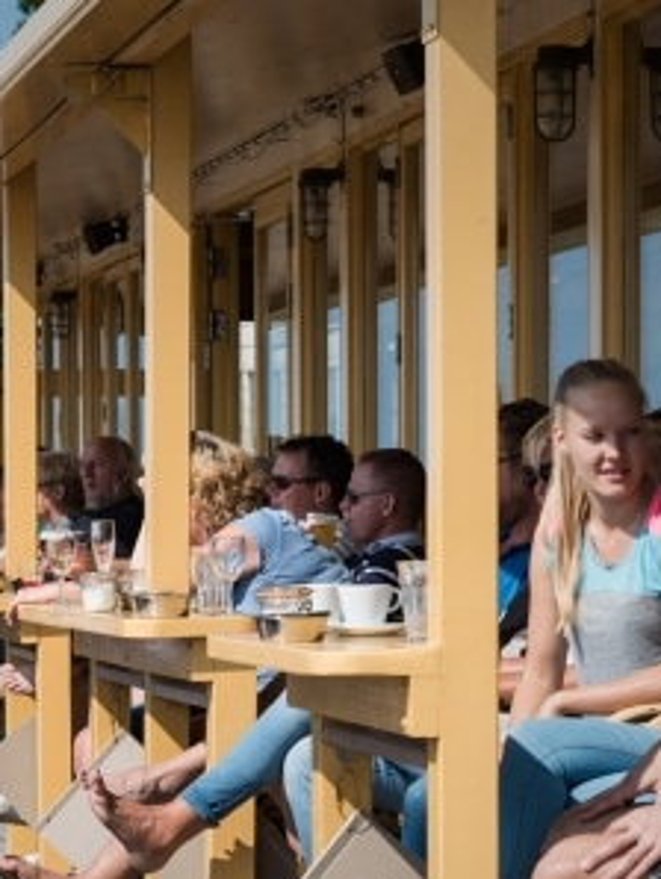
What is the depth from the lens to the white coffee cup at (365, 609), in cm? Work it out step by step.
Edges: (337, 606), (392, 606)
Real size across the view ≈ 8.9 cm
Size in pixels = 392 − 337 = 55 px
Focal length ≈ 2900 px
Distance from the camera = focal length × real size ÷ size in pixels = 2900 × 8.9 ÷ 55 = 469.3 cm
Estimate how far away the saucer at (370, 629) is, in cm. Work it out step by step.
Edges: (328, 631), (403, 629)
Real size across the view ≈ 12.3 cm
Size in pixels = √((403 − 328)² + (631 − 629)²) = 75 px
Distance from the camera = focal length × real size ÷ size in pixels = 2900 × 12.3 ÷ 75 = 475.6 cm
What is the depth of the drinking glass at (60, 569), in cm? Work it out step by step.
Edges: (54, 530), (59, 599)
Real size across the view ≈ 17.7 cm
Size in pixels = √((59 − 54)² + (599 − 530)²) = 69 px
Distance from the camera = focal length × real size ÷ size in pixels = 2900 × 17.7 ÷ 69 = 743.9 cm
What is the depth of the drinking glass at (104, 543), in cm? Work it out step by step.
Edges: (101, 518), (105, 574)
Real size across the view ≈ 13.8 cm
Size in pixels = √((105 − 101)² + (574 − 518)²) = 56 px
Distance from the camera = focal length × real size ÷ size in pixels = 2900 × 13.8 ÷ 56 = 714.6 cm
